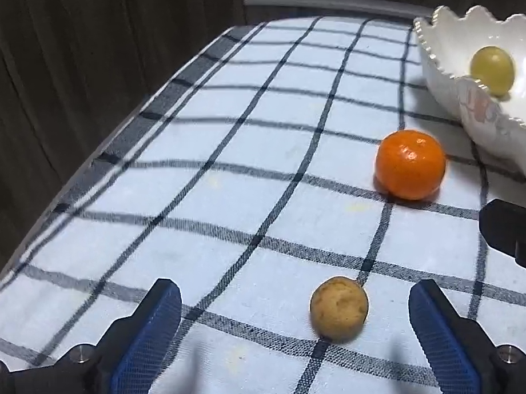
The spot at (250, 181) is 0 millimetres above the tabletop.
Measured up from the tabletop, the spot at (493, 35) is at 45 millimetres.
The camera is 153 millimetres above the tabletop.
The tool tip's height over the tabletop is 35 millimetres.
